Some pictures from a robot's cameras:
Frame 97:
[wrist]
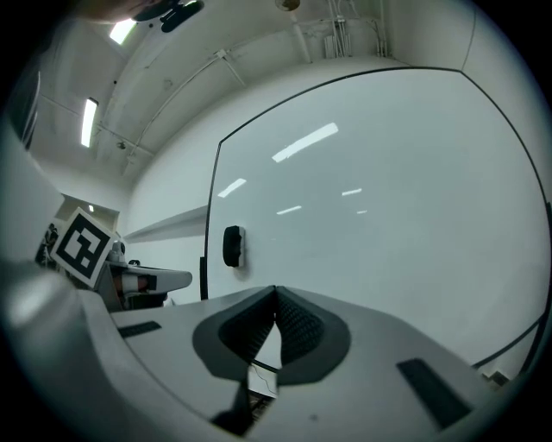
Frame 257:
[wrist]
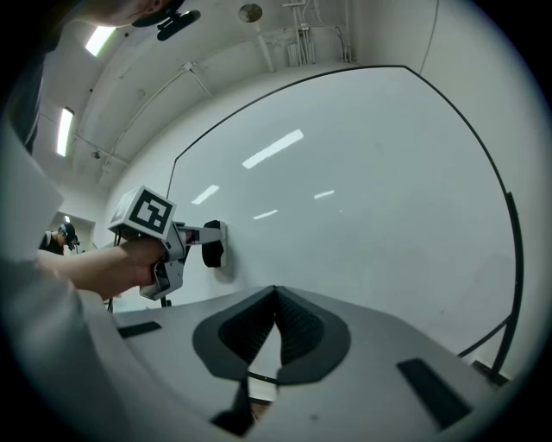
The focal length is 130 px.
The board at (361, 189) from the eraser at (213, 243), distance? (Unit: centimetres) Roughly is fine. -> Approximately 32 centimetres.
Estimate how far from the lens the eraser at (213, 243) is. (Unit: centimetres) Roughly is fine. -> Its depth is about 27 centimetres.
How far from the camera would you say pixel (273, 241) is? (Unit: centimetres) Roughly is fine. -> It's roughly 26 centimetres from the lens.
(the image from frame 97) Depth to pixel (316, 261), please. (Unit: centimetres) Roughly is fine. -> 25 centimetres or so.
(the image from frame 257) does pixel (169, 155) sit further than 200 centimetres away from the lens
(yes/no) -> No
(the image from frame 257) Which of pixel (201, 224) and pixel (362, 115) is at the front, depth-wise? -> That would be pixel (362, 115).
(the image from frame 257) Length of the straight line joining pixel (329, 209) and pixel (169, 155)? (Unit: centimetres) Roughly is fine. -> It comes to 149 centimetres.
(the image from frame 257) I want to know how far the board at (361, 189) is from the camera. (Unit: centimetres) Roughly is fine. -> Approximately 21 centimetres.
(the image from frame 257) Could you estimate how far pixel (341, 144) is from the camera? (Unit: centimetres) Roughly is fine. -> Around 24 centimetres.
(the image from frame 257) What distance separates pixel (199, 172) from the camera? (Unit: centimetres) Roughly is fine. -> 43 centimetres, roughly.
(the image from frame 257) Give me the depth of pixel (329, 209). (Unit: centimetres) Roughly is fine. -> Depth: 22 centimetres.
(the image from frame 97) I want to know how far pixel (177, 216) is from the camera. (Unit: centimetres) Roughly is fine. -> Somewhere near 92 centimetres.
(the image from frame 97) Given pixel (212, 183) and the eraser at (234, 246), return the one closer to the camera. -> The eraser at (234, 246).
